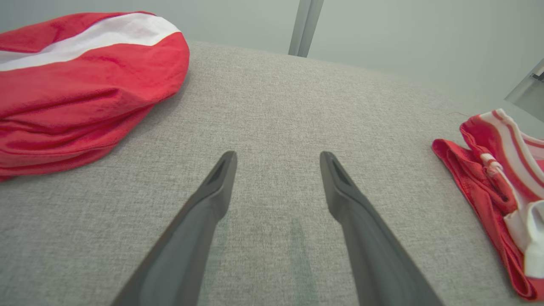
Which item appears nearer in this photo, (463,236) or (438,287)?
(438,287)

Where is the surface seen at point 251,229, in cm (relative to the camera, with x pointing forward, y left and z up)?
(12.9, 1.2, -5.2)

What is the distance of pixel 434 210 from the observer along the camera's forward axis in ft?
0.533

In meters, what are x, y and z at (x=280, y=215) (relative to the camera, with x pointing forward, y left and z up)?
(0.138, -0.006, -0.046)

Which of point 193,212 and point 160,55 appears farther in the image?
point 160,55

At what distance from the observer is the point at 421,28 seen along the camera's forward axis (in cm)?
65.3

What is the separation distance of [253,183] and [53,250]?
11.6 centimetres

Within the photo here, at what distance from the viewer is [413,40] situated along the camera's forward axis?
67.8 centimetres

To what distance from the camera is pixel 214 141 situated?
171 mm

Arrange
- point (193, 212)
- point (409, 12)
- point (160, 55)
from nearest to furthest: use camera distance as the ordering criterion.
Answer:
point (193, 212)
point (160, 55)
point (409, 12)

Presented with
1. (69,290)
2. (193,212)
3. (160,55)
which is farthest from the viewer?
(160,55)

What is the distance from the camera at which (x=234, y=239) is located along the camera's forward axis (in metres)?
0.124

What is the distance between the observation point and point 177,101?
0.647ft

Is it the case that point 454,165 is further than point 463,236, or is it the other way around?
point 454,165

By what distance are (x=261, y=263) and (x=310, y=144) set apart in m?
0.107

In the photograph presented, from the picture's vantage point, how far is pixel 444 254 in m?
0.140

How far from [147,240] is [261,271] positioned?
0.219 feet

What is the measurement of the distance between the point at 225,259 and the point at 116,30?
0.728 ft

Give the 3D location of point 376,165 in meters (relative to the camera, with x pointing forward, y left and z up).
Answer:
(0.184, -0.094, -0.018)

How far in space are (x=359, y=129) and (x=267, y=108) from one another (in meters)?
0.099

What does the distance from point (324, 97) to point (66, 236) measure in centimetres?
25.4

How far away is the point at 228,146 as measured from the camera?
0.556 feet

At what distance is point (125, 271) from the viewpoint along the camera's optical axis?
0.104 meters
